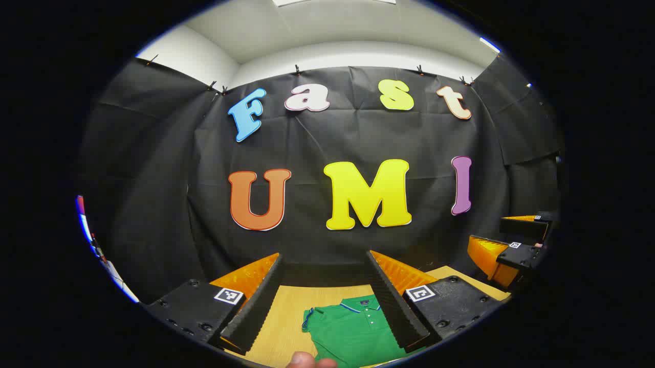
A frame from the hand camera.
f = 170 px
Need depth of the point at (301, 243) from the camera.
25.7 inches
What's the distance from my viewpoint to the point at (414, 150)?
27.5 inches
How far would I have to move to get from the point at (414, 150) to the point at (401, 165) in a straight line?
4.9 inches
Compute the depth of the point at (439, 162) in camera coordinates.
26.9 inches
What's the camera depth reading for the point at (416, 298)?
2.2 inches
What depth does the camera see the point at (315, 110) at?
30.9 inches
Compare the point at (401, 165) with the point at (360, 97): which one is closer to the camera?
The point at (401, 165)
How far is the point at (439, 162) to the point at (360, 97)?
23.3 inches
